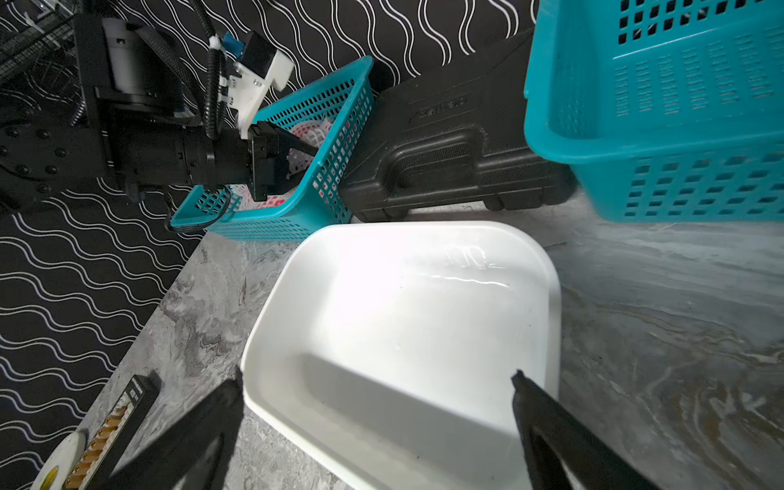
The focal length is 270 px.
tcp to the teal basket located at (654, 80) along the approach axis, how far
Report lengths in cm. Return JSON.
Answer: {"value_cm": 22.4}
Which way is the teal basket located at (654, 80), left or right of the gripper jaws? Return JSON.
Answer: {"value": "right"}
